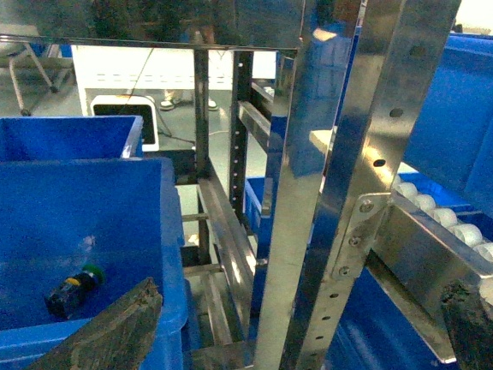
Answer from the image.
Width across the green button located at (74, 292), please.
4.0 centimeters.
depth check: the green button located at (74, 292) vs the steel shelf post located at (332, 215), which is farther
The green button.
